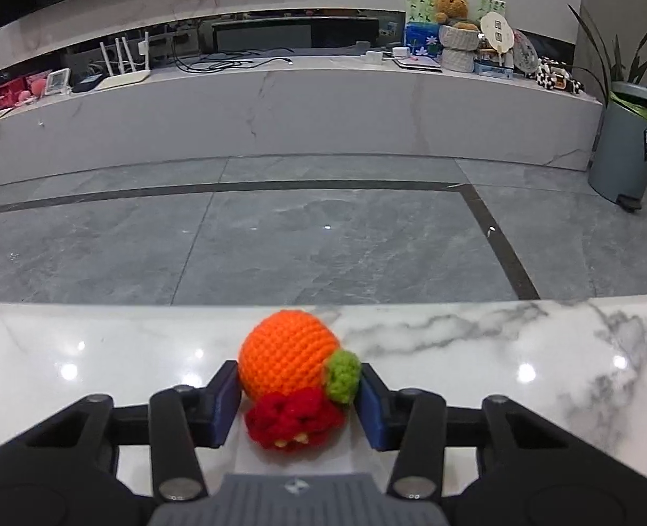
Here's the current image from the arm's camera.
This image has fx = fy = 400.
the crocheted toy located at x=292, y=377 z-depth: 123 millimetres
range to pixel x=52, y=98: 1194 millimetres
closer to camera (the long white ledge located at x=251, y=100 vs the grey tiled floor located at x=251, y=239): the grey tiled floor
